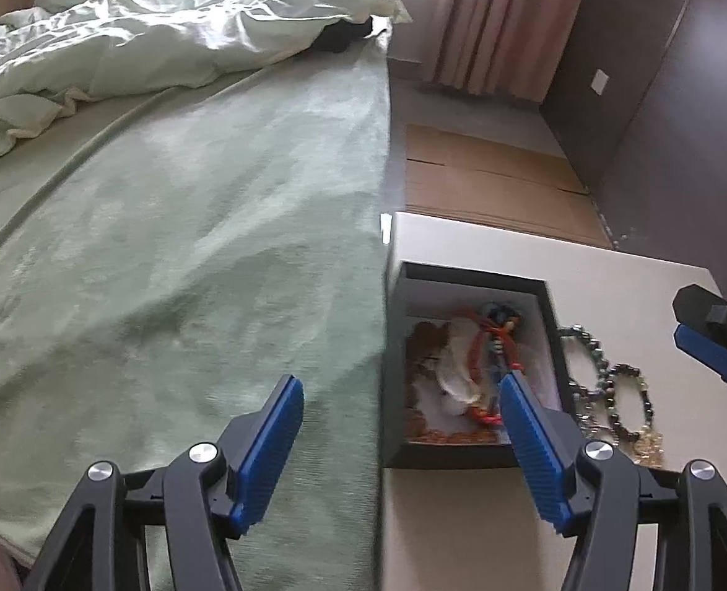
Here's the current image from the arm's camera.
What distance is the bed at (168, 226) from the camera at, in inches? 12.1 inches
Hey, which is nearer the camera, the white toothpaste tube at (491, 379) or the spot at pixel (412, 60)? Not in view
